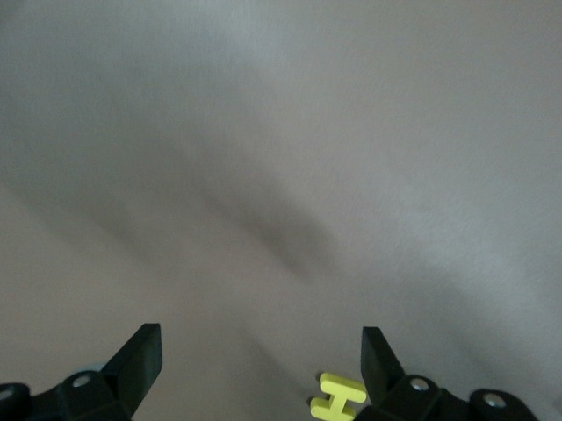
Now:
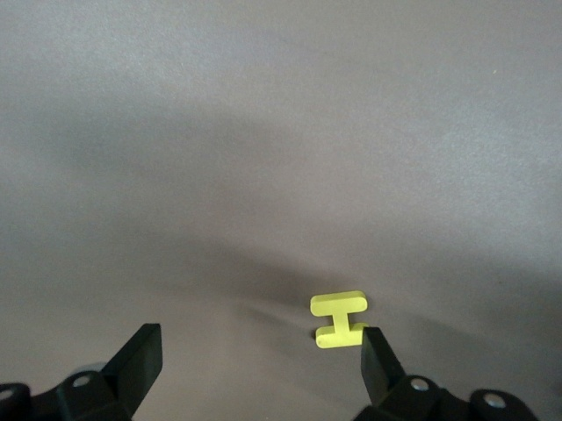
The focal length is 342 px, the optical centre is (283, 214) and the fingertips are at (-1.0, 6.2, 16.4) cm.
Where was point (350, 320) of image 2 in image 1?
[347, 404]
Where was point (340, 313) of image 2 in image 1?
[341, 397]
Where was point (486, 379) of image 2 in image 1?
out of view
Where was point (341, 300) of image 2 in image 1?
[345, 387]
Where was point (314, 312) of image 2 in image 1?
[322, 388]
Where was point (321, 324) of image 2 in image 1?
[319, 395]
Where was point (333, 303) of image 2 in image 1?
[338, 387]
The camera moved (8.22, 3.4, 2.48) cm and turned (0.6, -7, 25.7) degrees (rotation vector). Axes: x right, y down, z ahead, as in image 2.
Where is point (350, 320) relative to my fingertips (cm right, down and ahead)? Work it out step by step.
Match in image 1: (347, 404)
Lens distortion: small
Without the rotation = (347, 404) rotated by (-0.6, 7, -25.7) degrees = (473, 359)
Disparity in x = 473 - 350 = 123 px
Pixels from centre = 473 - 283 = 190 px
Depth = (focal length * move right - pixels from centre * move ahead) / disparity = (342 * 8.22 - 190 * 2.48) / 123 = (2811.24 - 471.2) / 123 = 2340.04 / 123 = 19.0 cm
Right of the camera = (x - centre x) * depth / focal length = (350 - 283) * 19.0 / 342 = 3.7 cm
Down from the camera = (y - centre y) * depth / focal length = (320 - 214) * 19.0 / 342 = 5.9 cm
Offset = (right, down, depth) - fingertips = (3.7, 5.9, 19.0) - (-1.0, 6.2, 16.4) = (4.7, -0.3, 2.6) cm
Between the fingers? no
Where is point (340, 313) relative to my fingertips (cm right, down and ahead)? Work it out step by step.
Match in image 1: (341, 397)
Lens distortion: small
Without the rotation = (341, 397) rotated by (-0.6, 7, -25.7) degrees = (463, 355)
Disparity in x = 463 - 340 = 123 px
Pixels from centre = 463 - 283 = 180 px
Depth = (focal length * move right - pixels from centre * move ahead) / disparity = (342 * 8.22 - 180 * 2.48) / 123 = (2811.24 - 446.4) / 123 = 2364.84 / 123 = 19.2 cm
Right of the camera = (x - centre x) * depth / focal length = (340 - 283) * 19.2 / 342 = 3.2 cm
Down from the camera = (y - centre y) * depth / focal length = (313 - 214) * 19.2 / 342 = 5.6 cm
Offset = (right, down, depth) - fingertips = (3.2, 5.6, 19.2) - (-1.0, 6.2, 16.4) = (4.2, -0.6, 2.8) cm
Between the fingers? no
